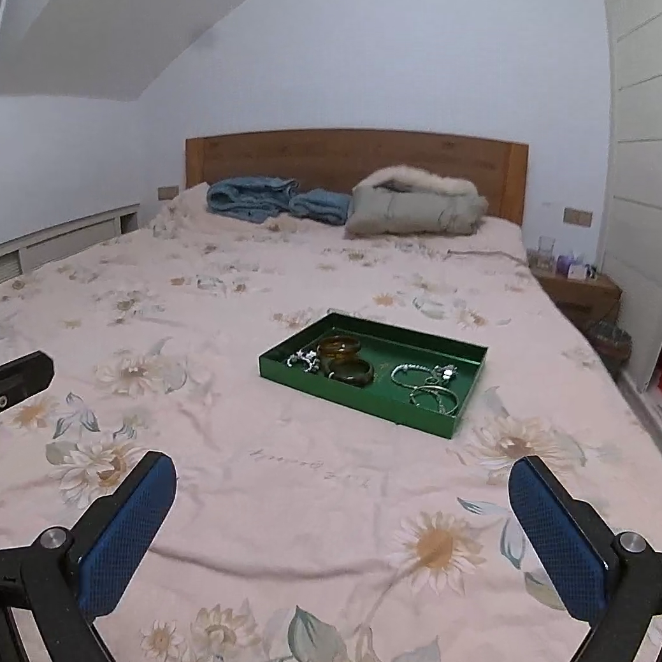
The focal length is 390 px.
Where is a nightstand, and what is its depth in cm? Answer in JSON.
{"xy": [583, 301], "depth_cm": 151.6}
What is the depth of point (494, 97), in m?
1.580
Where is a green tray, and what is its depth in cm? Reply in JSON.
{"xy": [388, 346], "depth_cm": 68.9}
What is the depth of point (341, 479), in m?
0.403
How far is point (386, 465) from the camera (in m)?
0.423
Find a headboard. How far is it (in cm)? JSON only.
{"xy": [335, 160], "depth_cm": 186.9}
